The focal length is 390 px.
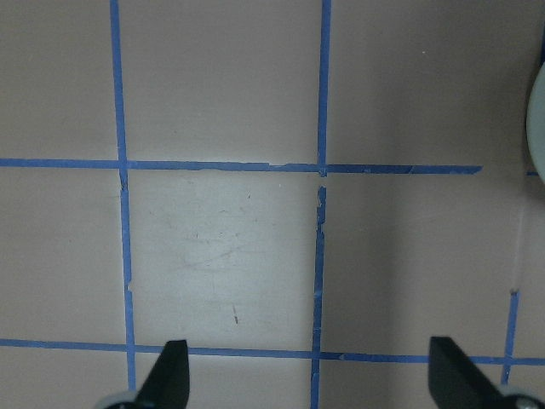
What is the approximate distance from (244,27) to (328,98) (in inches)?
4.80

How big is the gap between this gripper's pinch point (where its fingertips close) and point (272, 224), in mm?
319

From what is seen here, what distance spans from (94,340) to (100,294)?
0.065 meters

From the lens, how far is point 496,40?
1.419 ft

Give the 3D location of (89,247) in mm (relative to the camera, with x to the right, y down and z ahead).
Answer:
(-230, 52, 492)

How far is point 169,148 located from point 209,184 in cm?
6.2

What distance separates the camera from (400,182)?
1.518 feet

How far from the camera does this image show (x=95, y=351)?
515 mm

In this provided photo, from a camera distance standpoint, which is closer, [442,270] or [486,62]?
[486,62]

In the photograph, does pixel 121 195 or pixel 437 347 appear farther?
pixel 121 195

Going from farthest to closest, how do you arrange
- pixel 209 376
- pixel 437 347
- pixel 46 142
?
1. pixel 209 376
2. pixel 46 142
3. pixel 437 347

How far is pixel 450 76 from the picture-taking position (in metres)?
0.441

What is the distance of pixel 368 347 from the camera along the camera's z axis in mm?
498

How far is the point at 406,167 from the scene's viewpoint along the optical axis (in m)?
0.459

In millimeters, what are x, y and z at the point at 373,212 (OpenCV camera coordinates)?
(117, 8, 470)

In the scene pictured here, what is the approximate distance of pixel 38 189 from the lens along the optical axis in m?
0.482

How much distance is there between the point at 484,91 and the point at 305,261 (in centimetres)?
28.1

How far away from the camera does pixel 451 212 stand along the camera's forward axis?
46.6 centimetres

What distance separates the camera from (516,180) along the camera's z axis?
457 mm

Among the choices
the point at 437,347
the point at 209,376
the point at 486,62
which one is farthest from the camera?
the point at 209,376

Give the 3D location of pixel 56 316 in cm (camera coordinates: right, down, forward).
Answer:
(-28.2, 14.3, 50.9)

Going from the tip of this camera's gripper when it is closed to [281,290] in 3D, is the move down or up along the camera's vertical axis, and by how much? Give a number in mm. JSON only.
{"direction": "down", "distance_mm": 47}

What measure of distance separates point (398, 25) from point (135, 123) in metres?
0.317

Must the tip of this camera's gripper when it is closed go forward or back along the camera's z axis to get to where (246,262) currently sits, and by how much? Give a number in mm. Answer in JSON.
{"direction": "forward", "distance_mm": 326}

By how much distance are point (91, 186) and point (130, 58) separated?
0.519ft

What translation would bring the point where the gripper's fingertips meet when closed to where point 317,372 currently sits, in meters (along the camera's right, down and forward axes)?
(0.042, 0.156, 0.346)

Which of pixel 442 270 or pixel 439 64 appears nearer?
pixel 439 64
